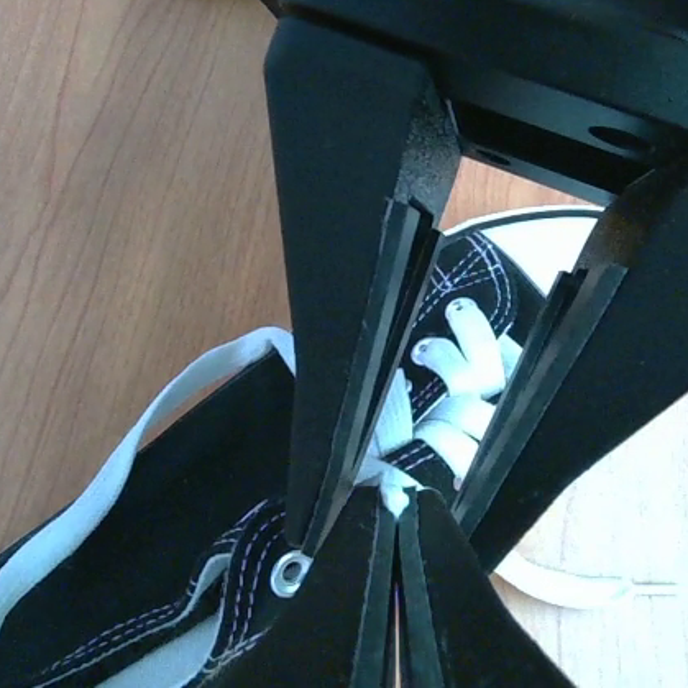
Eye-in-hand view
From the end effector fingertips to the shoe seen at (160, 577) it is 9.0 centimetres.
